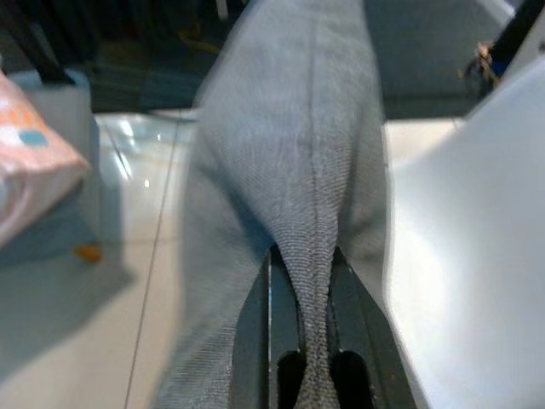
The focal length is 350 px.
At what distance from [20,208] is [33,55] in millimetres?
433

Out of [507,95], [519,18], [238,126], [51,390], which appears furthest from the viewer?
[519,18]

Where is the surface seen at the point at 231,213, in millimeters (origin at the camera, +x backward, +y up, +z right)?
(-127, -6, -15)

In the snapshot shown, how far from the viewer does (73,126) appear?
876 millimetres

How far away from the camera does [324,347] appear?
7.1cm

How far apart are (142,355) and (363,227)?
0.854m

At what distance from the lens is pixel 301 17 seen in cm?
17.8

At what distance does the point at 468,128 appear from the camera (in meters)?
0.472

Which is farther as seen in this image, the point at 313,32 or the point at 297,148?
the point at 313,32

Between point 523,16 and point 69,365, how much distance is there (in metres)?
1.736

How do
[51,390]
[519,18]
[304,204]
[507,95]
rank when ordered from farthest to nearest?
[519,18] > [51,390] > [507,95] > [304,204]

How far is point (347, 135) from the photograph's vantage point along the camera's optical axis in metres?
0.117

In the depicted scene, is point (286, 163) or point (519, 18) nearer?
point (286, 163)

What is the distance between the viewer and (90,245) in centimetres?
92.7

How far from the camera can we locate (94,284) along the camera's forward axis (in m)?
0.943

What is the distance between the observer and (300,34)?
168 mm

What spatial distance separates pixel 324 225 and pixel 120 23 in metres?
0.972

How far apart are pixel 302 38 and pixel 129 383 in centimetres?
88.5

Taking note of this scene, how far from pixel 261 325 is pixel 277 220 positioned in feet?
0.092

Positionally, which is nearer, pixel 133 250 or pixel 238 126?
pixel 238 126

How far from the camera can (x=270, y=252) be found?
8.4 centimetres

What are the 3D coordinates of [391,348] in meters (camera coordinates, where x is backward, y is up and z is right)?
(-0.069, -0.030, 0.024)

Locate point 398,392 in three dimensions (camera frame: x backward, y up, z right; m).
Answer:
(-0.062, -0.035, 0.023)
